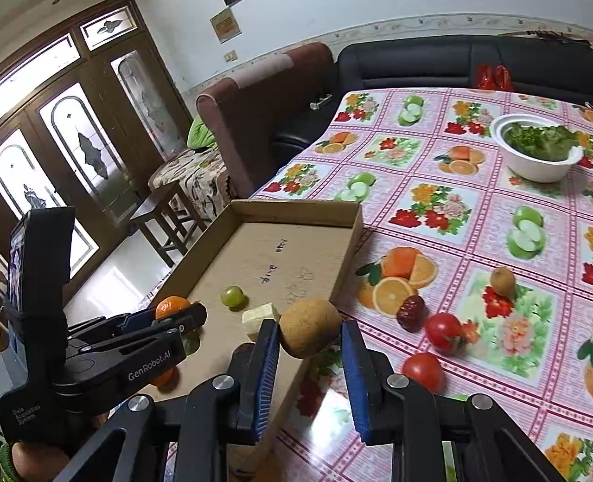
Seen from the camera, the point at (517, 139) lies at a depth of 29 cm.
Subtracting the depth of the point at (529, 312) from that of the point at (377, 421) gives -13 cm.
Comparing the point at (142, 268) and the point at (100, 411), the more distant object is the point at (142, 268).
